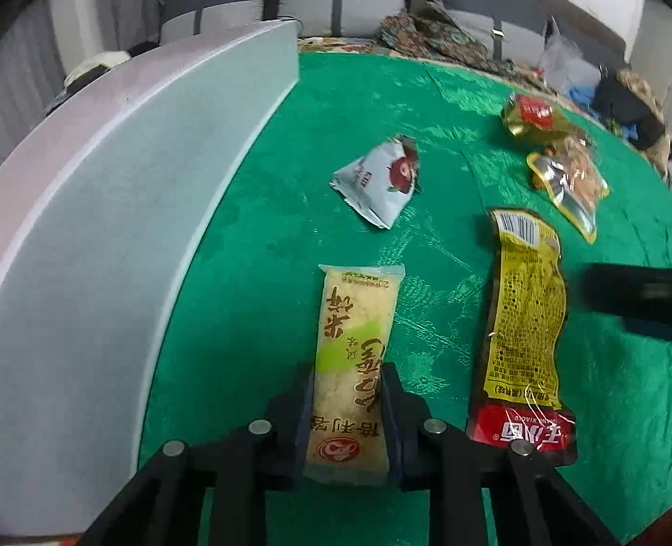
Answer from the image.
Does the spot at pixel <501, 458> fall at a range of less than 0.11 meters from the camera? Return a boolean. True
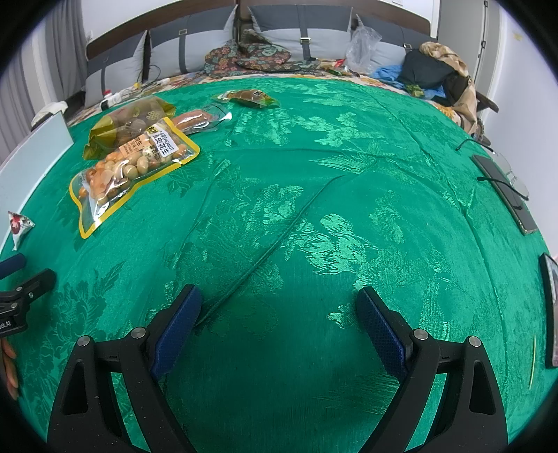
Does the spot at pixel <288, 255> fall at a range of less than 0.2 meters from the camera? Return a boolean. True
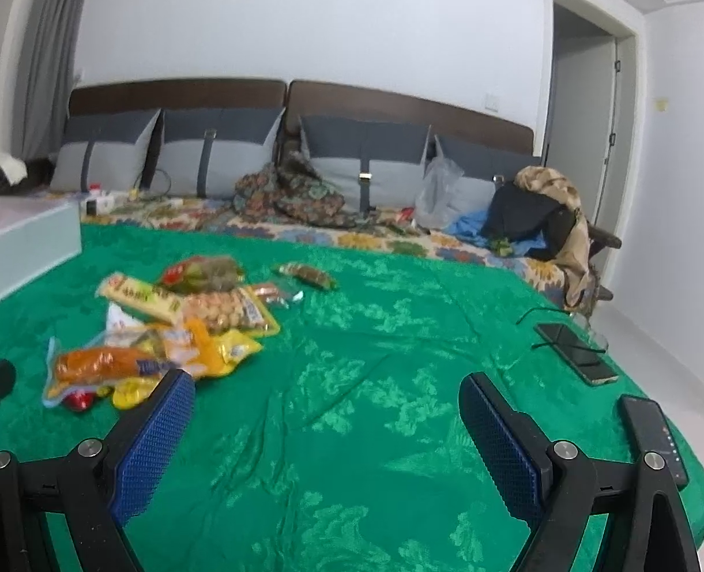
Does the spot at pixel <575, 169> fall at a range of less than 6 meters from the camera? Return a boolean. True
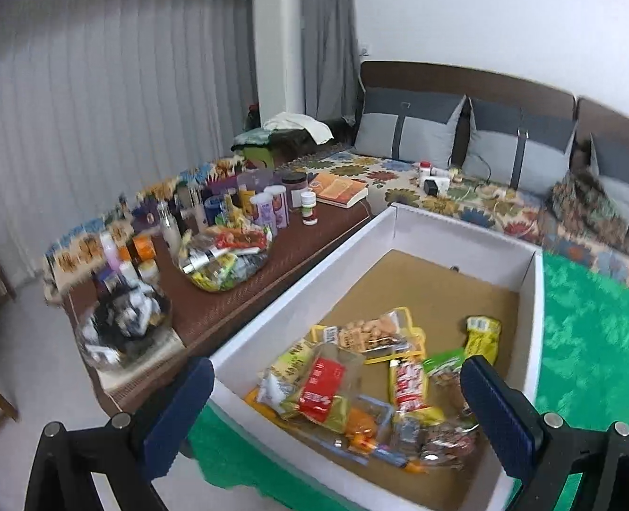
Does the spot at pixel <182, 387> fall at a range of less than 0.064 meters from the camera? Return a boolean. False
